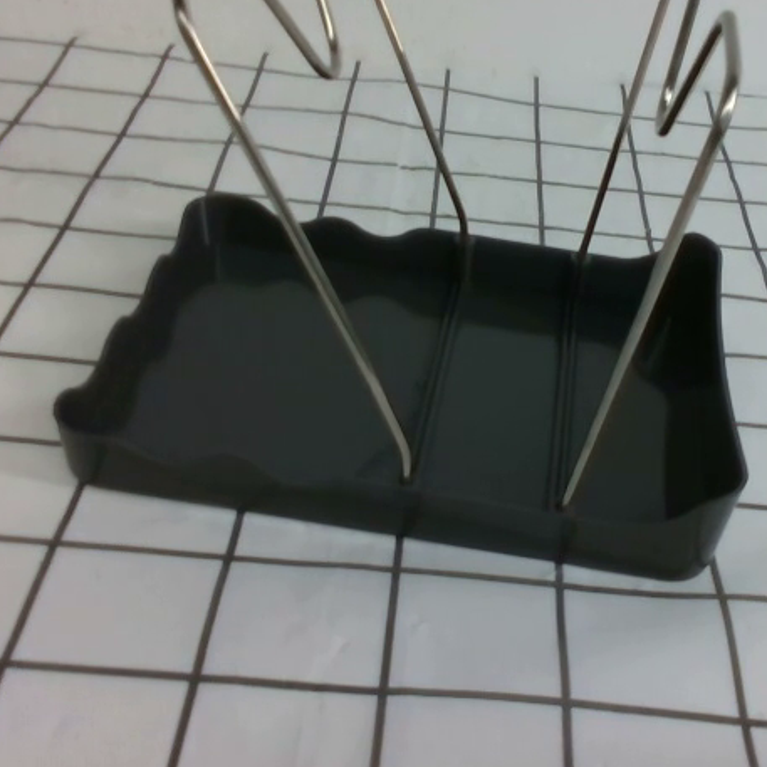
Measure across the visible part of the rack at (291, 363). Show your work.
True span ≈ 22.4 cm
Opposite edges: (151, 276), (719, 276)
Span in pixels = 719 - 151 = 568 px
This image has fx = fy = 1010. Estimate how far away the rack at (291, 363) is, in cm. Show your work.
Depth = focal length · true span / span in pixels = 1010 · 22.4 / 568 = 39.8 cm
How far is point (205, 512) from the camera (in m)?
0.314
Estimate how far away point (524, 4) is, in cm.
53.9
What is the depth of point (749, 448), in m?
0.372
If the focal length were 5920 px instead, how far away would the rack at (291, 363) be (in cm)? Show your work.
Depth = focal length · true span / span in pixels = 5920 · 22.4 / 568 = 233.5 cm
